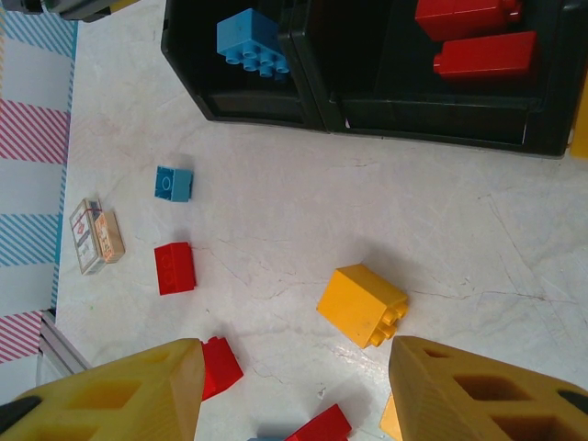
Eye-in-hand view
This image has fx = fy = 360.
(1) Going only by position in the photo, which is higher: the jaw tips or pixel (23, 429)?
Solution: The jaw tips
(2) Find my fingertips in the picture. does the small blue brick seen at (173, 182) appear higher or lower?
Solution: Higher
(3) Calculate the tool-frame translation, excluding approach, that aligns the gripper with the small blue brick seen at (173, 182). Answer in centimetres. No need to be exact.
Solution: left by 11, then down by 4
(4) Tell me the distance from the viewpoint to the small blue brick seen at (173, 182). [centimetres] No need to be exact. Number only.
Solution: 34
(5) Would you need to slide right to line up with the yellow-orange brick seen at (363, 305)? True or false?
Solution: True
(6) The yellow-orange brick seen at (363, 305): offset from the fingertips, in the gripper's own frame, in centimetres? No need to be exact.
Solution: right by 4, then down by 6, then forward by 10
